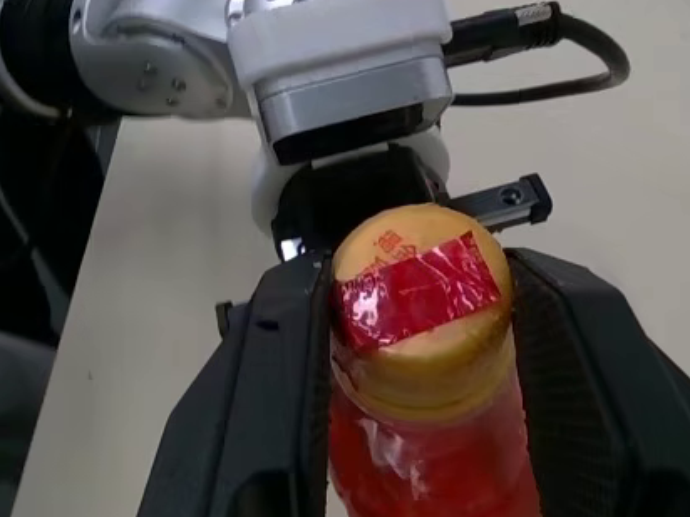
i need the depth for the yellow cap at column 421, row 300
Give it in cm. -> 9.3
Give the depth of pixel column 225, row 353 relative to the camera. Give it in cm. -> 7.3
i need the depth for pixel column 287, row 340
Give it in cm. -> 7.3
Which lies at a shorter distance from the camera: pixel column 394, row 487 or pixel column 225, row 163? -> pixel column 394, row 487
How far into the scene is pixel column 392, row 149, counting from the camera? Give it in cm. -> 17.7
